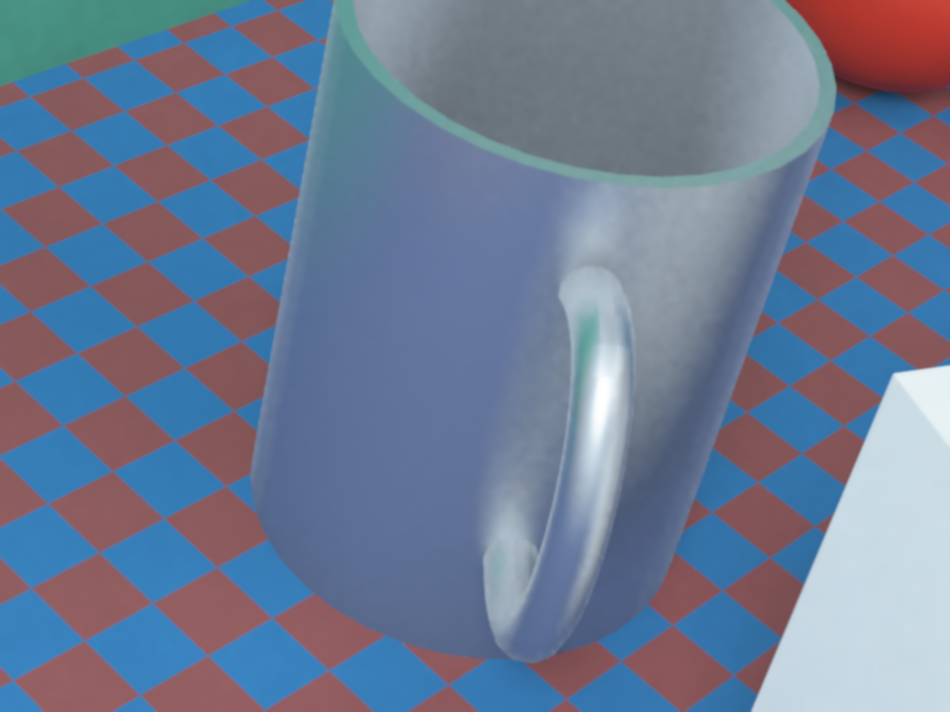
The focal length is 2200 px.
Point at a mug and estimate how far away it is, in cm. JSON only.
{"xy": [496, 290], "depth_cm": 35.9}
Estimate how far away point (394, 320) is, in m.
0.372
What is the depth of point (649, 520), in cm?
40.6
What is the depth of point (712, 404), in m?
0.396
